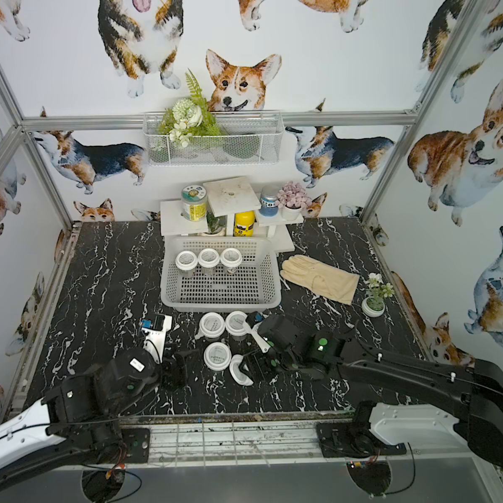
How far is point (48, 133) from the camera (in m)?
0.977
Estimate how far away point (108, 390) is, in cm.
49.4
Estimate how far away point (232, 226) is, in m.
1.101
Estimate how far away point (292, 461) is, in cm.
73.6
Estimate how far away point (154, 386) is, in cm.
58.4
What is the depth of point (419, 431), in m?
0.545
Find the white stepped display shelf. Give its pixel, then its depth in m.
(226, 198), 0.987 m
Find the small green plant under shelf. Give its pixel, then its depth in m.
(216, 224), 1.119 m
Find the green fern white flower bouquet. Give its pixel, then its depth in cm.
(188, 118), 80.2 cm
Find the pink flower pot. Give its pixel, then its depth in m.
(291, 198), 0.943 m
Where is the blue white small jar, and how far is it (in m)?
(268, 207), 0.998 m
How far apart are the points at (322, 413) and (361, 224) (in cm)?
75.1
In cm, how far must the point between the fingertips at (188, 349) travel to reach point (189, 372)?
7.0
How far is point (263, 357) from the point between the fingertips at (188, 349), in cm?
17.3
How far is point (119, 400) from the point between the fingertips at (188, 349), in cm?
21.1
